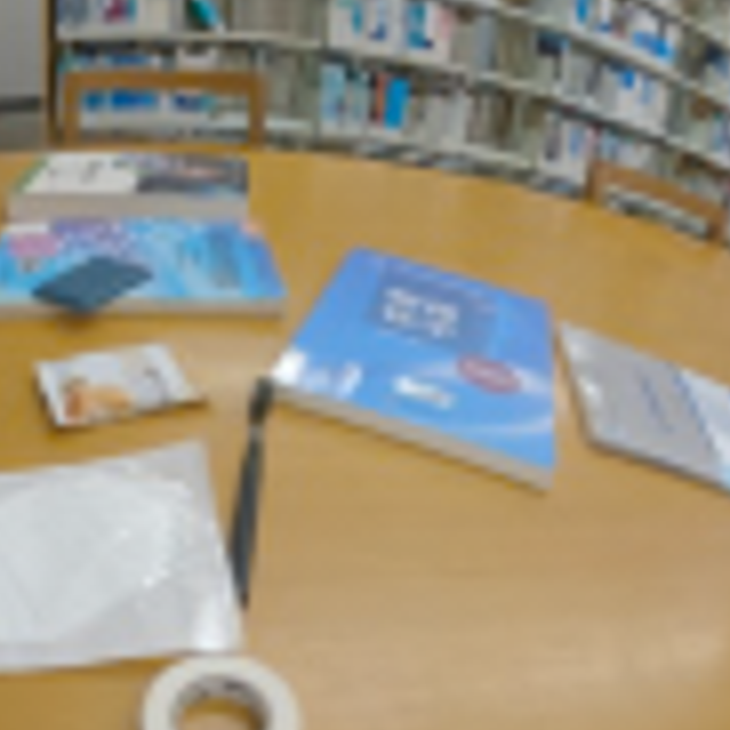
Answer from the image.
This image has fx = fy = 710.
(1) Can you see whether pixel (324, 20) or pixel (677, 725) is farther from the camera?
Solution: Pixel (324, 20) is the farther one.
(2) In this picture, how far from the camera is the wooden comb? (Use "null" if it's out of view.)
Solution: null
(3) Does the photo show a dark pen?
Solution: Yes.
